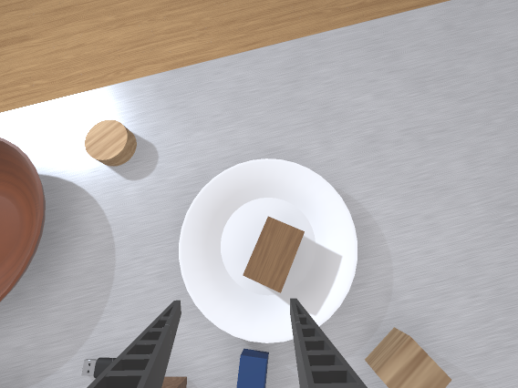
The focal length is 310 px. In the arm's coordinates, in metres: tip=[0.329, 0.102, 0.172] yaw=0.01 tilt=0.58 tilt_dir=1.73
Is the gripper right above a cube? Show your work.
Cube: pixel (405, 363)
Spot straight below the gripper: (259, 288)
Offset right in the picture ≈ 0.111 m
Offset up in the picture ≈ -0.050 m
Picture right, in the arm's axes = (cos(yaw), sin(yaw)) = (cos(0.01), sin(0.01)) = (1.000, 0.010)
Picture up, in the arm's axes = (-sin(yaw), cos(yaw)) = (-0.010, 1.000)
Move = offset right × picture right + offset up × picture up = 0.111 × (1.000, 0.010) + (-0.050) × (-0.010, 1.000) = (0.112, -0.049) m
Target = tip + move = (0.329, 0.102) + (0.112, -0.049) = (0.441, 0.053) m
Length of the move = √(0.112² + (-0.049)²) = 0.122 m
Lined up (within 0.02 m)? 0.122 ≥ 0.02, so no
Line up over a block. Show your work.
Block: pixel (274, 254)
Spot straight below the gripper: (259, 288)
Offset right in the picture ≈ 0.015 m
Offset up in the picture ≈ 0.029 m
Picture right, in the arm's axes = (cos(yaw), sin(yaw)) = (cos(0.01), sin(0.01)) = (1.000, 0.010)
Picture up, in the arm's axes = (-sin(yaw), cos(yaw)) = (-0.010, 1.000)
Move = offset right × picture right + offset up × picture up = 0.015 × (1.000, 0.010) + 0.029 × (-0.010, 1.000) = (0.015, 0.029) m
Target = tip + move = (0.329, 0.102) + (0.015, 0.029) = (0.344, 0.131) m
Length of the move = √(0.015² + 0.029²) = 0.033 m
Lined up before moving (within 0.02 m)? 0.033 ≥ 0.02, so no
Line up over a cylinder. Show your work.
Cylinder: pixel (110, 143)
Spot straight below the gripper: (259, 288)
Offset right in the picture ≈ -0.151 m
Offset up in the picture ≈ 0.144 m
Picture right, in the arm's axes = (cos(yaw), sin(yaw)) = (cos(0.01), sin(0.01)) = (1.000, 0.010)
Picture up, in the arm's axes = (-sin(yaw), cos(yaw)) = (-0.010, 1.000)
Move = offset right × picture right + offset up × picture up = -0.151 × (1.000, 0.010) + 0.144 × (-0.010, 1.000) = (-0.152, 0.142) m
Target = tip + move = (0.329, 0.102) + (-0.152, 0.142) = (0.177, 0.244) m
Length of the move = √((-0.152)² + 0.142²) = 0.208 m
Lined up before moving (within 0.02 m)? 0.208 ≥ 0.02, so no
